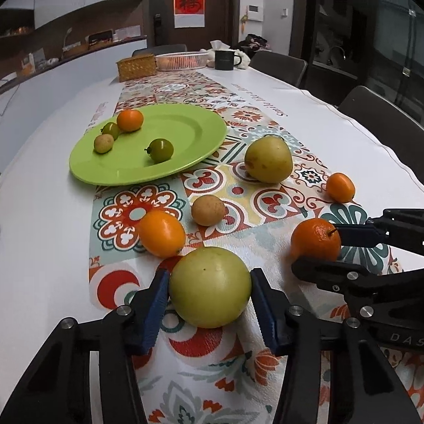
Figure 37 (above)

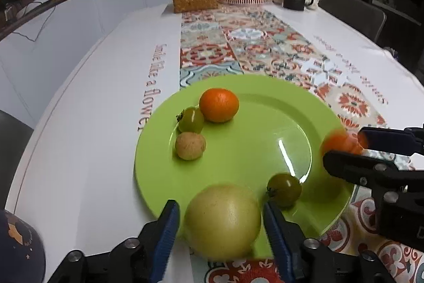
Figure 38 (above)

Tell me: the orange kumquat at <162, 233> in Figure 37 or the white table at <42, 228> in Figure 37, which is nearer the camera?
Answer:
The orange kumquat, I think.
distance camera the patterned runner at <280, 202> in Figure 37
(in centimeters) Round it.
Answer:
It's roughly 19cm from the lens.
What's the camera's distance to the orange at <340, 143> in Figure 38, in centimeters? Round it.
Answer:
Depth: 14cm.
